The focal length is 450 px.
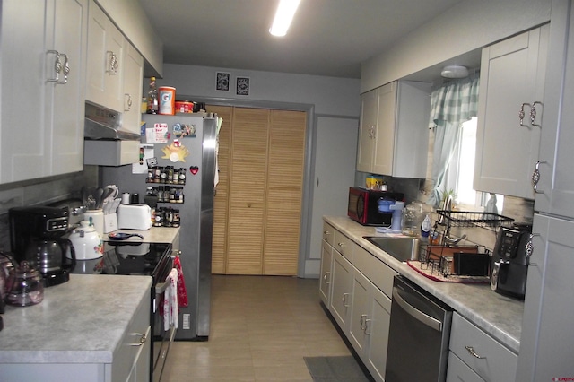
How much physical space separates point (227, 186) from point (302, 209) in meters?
0.92

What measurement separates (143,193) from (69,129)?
5.38 ft

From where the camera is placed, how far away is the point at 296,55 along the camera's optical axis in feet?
13.5

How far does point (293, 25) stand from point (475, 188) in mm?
1733

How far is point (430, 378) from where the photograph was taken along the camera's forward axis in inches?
79.0

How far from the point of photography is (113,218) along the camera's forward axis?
2984mm

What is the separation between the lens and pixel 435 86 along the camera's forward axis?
3.36m

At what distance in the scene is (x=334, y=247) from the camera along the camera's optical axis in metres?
3.82

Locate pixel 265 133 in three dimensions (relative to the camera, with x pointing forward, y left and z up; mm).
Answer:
(5141, 254, 668)

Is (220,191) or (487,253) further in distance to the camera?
(220,191)

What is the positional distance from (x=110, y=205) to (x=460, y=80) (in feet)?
8.18

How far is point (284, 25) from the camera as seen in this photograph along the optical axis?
2.68 metres

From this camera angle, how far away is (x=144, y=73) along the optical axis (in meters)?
3.96

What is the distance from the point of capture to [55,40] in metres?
1.52

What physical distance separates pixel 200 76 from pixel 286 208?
1777 millimetres

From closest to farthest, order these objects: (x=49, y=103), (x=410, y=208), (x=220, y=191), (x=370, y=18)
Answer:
(x=49, y=103), (x=370, y=18), (x=410, y=208), (x=220, y=191)

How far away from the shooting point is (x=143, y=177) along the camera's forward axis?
330 cm

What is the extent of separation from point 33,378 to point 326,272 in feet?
9.85

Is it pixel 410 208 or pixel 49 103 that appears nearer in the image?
pixel 49 103

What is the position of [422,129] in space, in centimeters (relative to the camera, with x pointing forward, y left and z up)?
(349, -106, 48)

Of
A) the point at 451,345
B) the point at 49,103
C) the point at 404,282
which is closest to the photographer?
the point at 49,103

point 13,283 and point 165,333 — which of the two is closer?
point 13,283

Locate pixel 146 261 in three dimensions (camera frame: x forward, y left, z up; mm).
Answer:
(2301, 725, -364)
